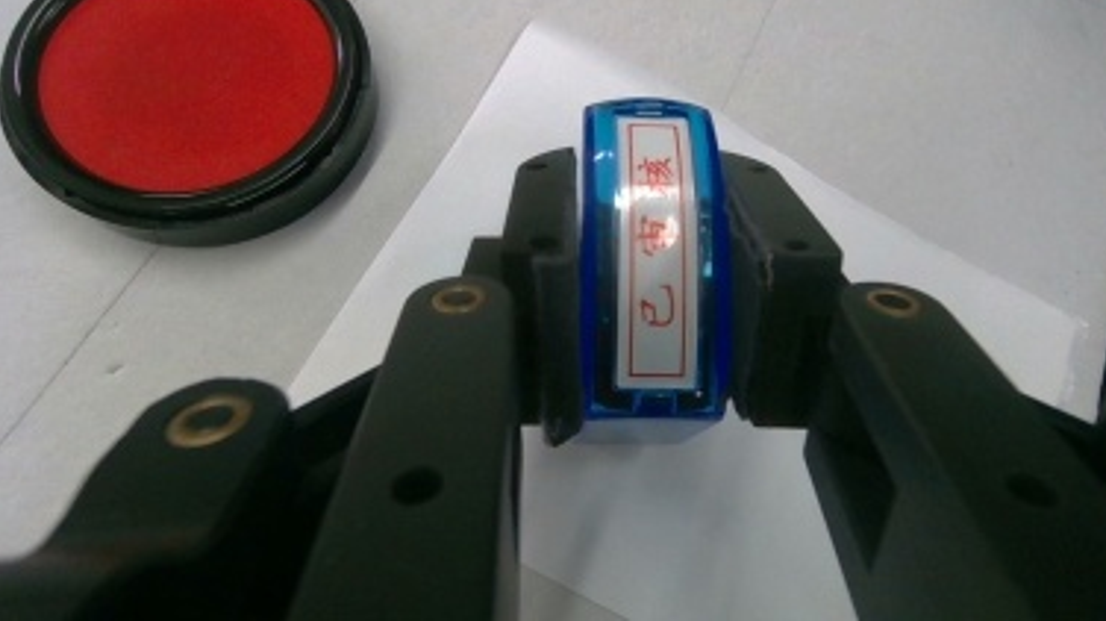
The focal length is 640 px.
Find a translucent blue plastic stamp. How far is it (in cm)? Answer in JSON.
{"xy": [654, 281], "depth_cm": 9.4}
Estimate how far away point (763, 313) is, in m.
0.08
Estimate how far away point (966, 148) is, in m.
0.16
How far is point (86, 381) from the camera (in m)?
0.12
